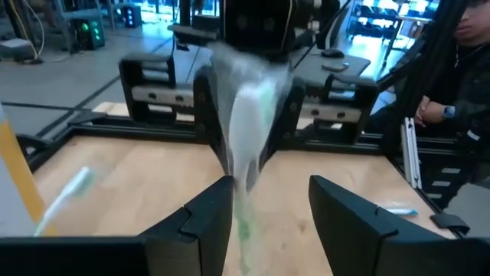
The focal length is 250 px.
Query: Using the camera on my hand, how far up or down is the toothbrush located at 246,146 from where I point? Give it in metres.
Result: 0.014 metres up.
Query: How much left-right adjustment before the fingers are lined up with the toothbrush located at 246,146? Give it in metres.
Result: 0.010 metres left.
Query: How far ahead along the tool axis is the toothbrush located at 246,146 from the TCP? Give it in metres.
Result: 0.010 metres.
